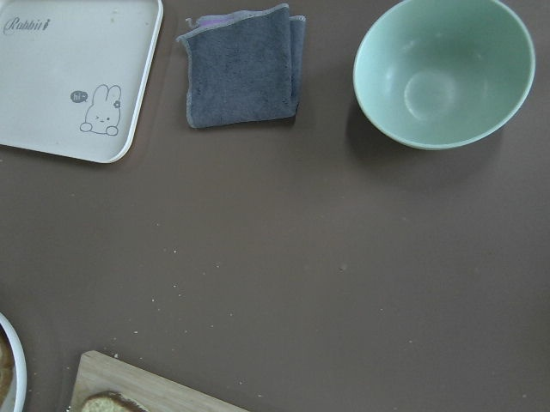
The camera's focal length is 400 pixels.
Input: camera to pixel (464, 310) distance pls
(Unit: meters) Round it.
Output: 0.34 m
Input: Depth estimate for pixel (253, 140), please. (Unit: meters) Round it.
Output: 0.42 m
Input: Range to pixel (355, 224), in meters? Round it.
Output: 0.37 m
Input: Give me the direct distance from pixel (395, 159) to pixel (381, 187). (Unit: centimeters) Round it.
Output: 3 cm
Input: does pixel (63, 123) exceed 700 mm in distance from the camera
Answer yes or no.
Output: no
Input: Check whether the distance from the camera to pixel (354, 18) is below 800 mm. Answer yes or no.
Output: yes
